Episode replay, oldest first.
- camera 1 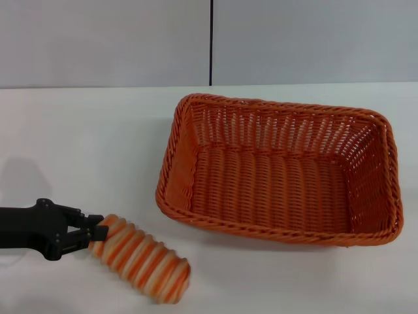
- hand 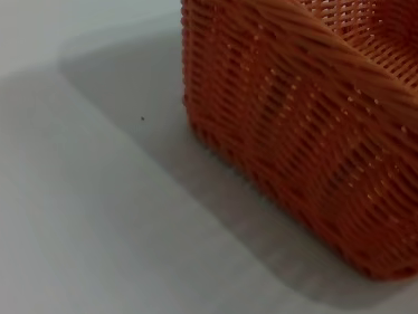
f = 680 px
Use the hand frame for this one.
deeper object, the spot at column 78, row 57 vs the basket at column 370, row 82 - The spot at column 78, row 57.
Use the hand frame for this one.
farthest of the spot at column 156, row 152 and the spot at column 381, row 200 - The spot at column 156, row 152.
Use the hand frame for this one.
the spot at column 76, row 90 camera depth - 33 cm.
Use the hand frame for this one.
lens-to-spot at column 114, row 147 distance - 30 cm.
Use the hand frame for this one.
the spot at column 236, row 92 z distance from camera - 29 cm.
